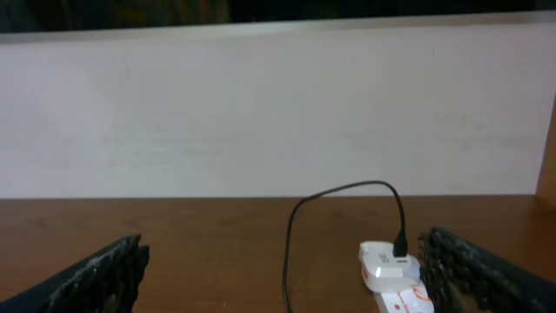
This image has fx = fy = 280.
Which direction, left or right, aligns the end effector with the white adapter @ 388,272?
[A] right
[B] left
-> [A]
My hand camera: how far up or down to the white adapter @ 388,272 from my aim?
[A] 0.204 m up
[B] 0.204 m down
-> [B]
How much further along its pointing direction must the tool tip go to reach the level of the white adapter @ 388,272?
[A] 0.183 m
[B] 0.103 m
-> [A]
